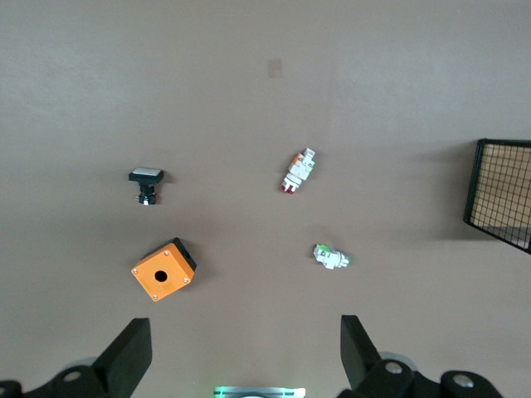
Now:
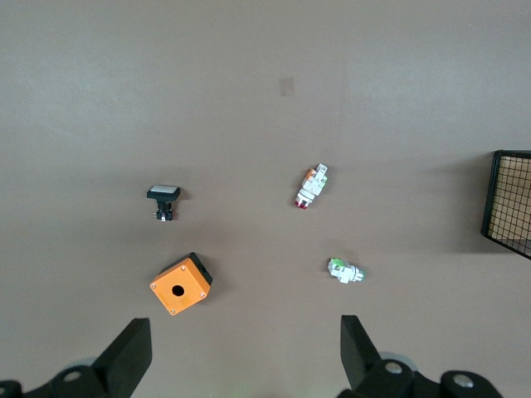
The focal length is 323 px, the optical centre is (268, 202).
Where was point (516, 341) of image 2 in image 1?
[492, 325]
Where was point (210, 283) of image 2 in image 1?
[194, 268]
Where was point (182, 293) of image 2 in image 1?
[165, 278]
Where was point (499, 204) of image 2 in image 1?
[481, 191]
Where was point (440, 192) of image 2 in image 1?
[425, 179]
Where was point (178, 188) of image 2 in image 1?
[162, 171]
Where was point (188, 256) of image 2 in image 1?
[172, 241]
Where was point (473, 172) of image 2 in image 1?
[457, 160]
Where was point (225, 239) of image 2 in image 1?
[210, 224]
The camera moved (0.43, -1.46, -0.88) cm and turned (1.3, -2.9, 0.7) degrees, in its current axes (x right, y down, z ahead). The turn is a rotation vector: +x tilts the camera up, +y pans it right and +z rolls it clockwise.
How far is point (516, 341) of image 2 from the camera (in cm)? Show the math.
In image 1: (492, 325)
Lens distortion: small
With the camera's turn undone = (492, 325) rotated by (-1.3, 2.9, -0.7) degrees = (521, 335)
Disparity in y = 335 - 341 = -6 px, too small to triangulate
Depth by eye ≈ 64.2 cm
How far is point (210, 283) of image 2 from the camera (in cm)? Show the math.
In image 1: (194, 268)
Lens distortion: small
With the camera's turn undone = (194, 268) rotated by (-1.3, 2.9, -0.7) degrees = (212, 276)
Disparity in y = 276 - 283 = -7 px, too small to triangulate
Depth by eye ≈ 60.6 cm
